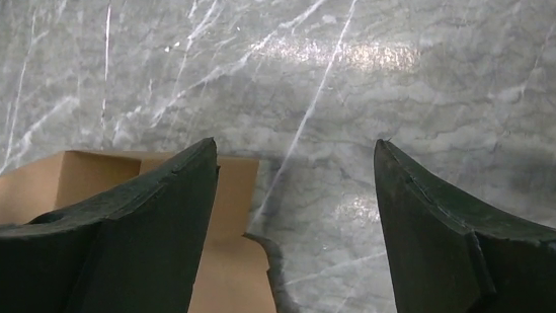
how far away is the cardboard box at pixel (232, 310) from the camera in this shot
Give it in cm. Return JSON.
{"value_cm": 25.0}
Please report the left/right offset of the cardboard box at pixel (232, 310) from the gripper. Give it in cm. Return JSON. Count right as positive.
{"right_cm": -4.2}
